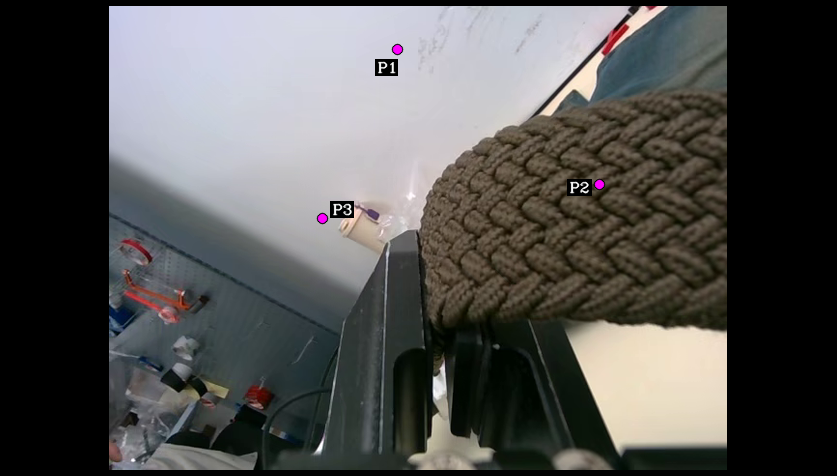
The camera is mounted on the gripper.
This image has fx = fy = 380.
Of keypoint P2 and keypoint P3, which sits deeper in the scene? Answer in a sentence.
Keypoint P3 lies farther out.
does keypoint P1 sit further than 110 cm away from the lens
No
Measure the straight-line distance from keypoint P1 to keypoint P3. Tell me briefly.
43.8 cm or so.
